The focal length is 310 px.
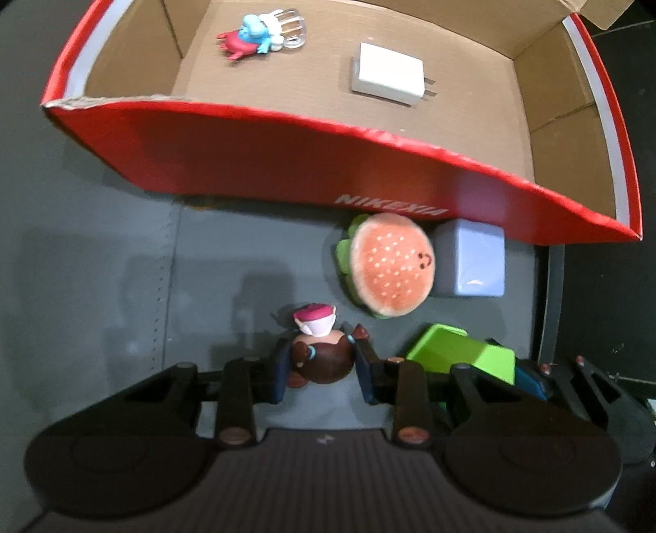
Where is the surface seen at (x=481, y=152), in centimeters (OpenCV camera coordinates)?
(11.6, -9.7, 20.7)

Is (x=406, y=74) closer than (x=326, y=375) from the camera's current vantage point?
No

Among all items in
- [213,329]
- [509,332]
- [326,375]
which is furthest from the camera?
[509,332]

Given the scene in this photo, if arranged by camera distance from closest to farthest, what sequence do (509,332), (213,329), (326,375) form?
1. (326,375)
2. (213,329)
3. (509,332)

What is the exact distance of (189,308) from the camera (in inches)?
6.60

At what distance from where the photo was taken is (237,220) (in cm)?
17.7

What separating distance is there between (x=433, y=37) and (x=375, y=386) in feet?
0.940

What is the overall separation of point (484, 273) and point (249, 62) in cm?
20.9

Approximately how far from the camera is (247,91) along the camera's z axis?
170 mm

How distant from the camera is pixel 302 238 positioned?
0.610 ft

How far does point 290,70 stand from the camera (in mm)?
177

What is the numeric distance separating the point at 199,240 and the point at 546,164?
10.95 inches

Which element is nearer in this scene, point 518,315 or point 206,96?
point 206,96

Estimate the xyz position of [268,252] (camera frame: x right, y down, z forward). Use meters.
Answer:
(-0.040, -0.014, 0.181)

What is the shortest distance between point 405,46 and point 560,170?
16.5cm

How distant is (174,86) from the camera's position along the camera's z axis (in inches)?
6.26

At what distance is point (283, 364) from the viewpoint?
121 mm

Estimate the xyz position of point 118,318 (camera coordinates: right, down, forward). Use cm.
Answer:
(-13.5, 2.7, 15.5)

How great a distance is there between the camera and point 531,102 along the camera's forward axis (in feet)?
0.684

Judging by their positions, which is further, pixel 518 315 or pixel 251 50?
pixel 518 315

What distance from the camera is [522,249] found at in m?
0.219

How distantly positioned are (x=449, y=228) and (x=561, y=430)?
13.6 cm

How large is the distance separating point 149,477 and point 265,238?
0.154 metres
